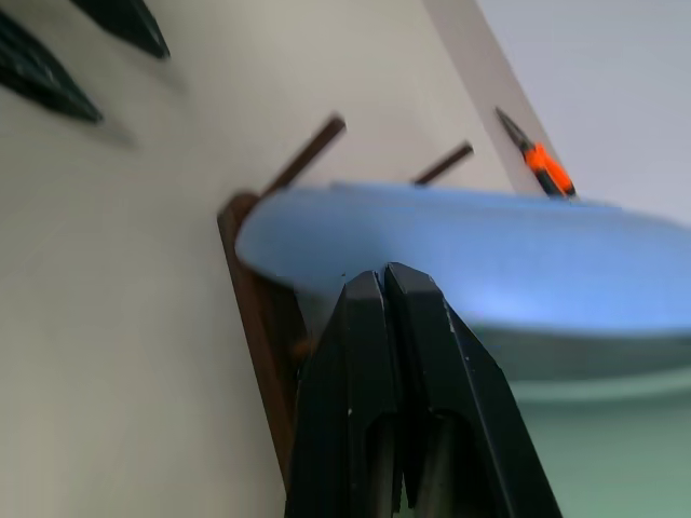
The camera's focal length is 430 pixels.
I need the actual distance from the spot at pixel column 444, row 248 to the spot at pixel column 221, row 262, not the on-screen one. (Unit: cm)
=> 14.8 cm.
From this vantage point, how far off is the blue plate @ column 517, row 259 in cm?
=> 10.4 cm.
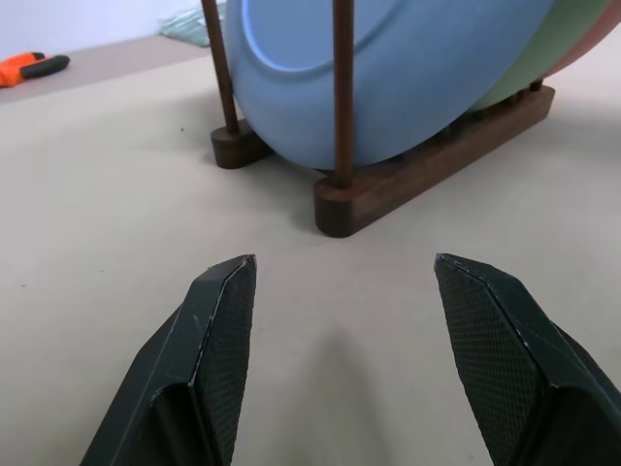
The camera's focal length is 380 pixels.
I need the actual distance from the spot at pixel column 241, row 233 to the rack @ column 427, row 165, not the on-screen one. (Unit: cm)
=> 10.4 cm.
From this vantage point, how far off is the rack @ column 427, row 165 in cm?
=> 20.4 cm.
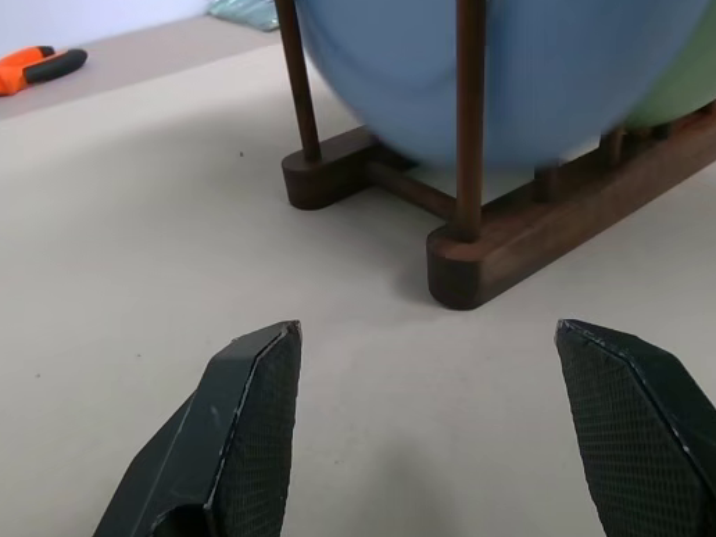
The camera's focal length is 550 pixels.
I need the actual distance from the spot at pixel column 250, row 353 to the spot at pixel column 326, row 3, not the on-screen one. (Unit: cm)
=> 15.8 cm.
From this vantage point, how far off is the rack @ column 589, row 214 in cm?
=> 20.5 cm.
